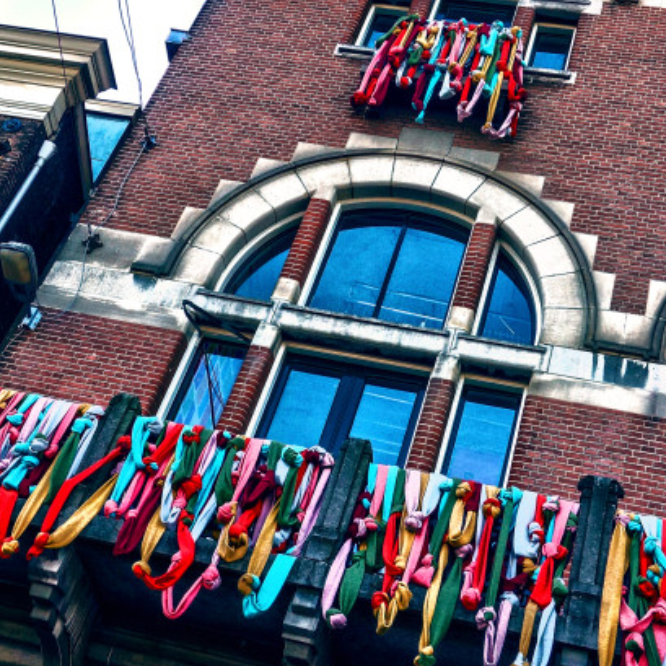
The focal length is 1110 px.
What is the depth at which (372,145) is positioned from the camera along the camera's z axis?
43.3 ft

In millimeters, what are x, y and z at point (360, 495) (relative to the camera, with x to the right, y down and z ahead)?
(220, 1281, 8881)

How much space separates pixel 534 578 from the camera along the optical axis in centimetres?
823

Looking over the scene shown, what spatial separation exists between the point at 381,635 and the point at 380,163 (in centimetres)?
607

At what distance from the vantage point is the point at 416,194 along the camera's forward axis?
12807mm

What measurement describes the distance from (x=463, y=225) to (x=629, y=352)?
2684 millimetres

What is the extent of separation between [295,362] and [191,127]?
12.2 feet

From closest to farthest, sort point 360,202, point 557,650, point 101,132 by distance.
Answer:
point 557,650
point 360,202
point 101,132

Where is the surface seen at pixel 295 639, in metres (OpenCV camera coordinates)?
(-0.27, 2.24, 8.33)

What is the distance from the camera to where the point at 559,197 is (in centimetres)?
1234

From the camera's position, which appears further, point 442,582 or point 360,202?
point 360,202

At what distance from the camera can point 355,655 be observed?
8.99 meters

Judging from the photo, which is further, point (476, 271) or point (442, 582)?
point (476, 271)

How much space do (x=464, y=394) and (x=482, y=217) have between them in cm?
215

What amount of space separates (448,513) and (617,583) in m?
1.34

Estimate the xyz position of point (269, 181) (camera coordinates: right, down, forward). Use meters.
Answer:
(-0.74, -1.77, 12.96)

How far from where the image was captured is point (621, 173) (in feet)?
41.0

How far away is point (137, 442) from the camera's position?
367 inches

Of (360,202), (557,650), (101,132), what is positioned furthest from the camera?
(101,132)

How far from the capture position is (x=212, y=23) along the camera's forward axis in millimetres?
15151

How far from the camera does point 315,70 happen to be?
14190 mm

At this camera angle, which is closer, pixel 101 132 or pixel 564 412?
pixel 564 412

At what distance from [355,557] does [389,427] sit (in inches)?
109
